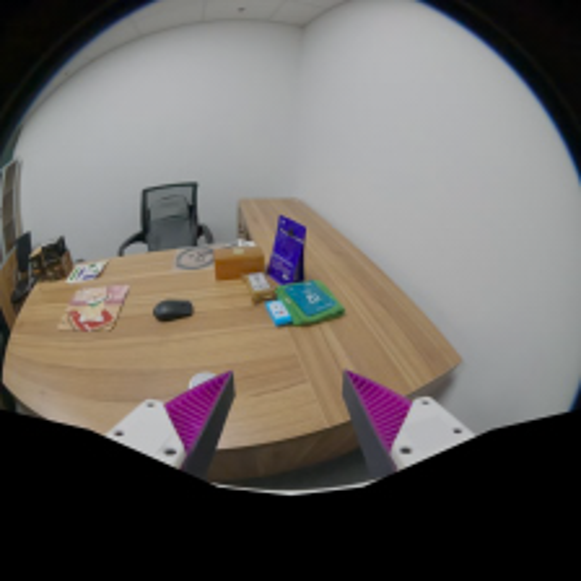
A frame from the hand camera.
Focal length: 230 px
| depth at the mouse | 516 mm |
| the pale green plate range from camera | Not in frame |
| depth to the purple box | 659 mm |
